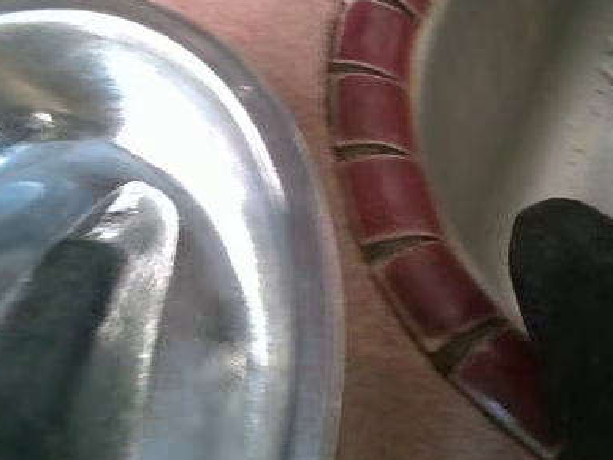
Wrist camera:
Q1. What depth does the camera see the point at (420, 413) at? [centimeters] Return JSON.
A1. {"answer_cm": 9.8}

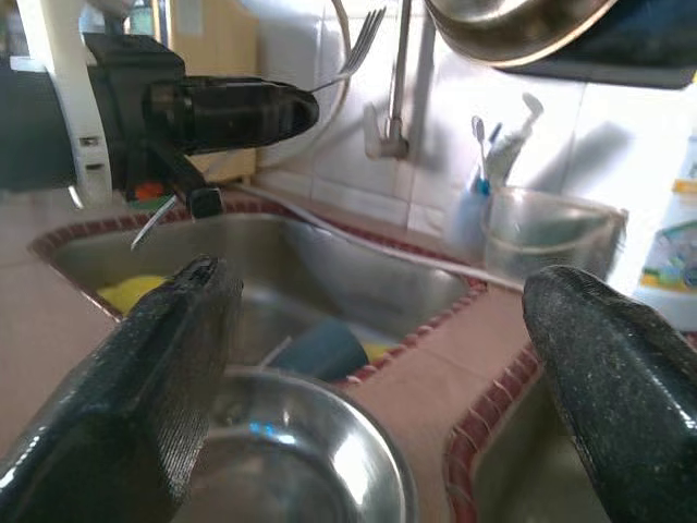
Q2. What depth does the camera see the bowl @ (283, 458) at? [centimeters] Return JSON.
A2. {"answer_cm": 20.8}

